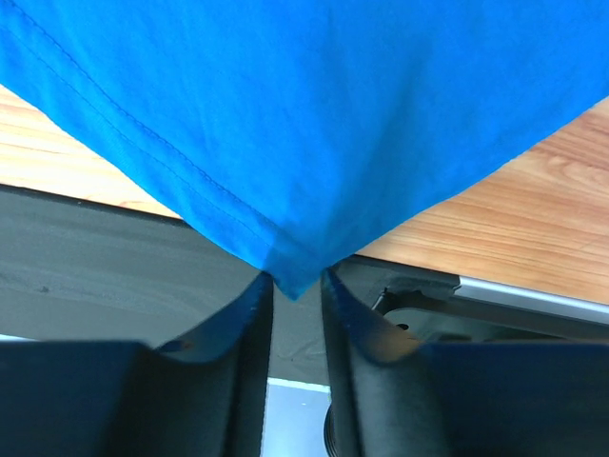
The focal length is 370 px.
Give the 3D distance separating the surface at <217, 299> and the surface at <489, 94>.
about 13 centimeters
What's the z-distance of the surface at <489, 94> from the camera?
about 9 centimeters
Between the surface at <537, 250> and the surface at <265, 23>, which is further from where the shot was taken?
the surface at <537, 250>
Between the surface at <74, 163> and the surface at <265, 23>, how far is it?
about 8 centimeters
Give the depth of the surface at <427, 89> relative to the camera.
about 9 centimeters
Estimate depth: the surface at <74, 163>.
about 12 centimeters
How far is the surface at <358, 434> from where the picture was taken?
about 7 centimeters
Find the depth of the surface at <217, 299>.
about 17 centimeters
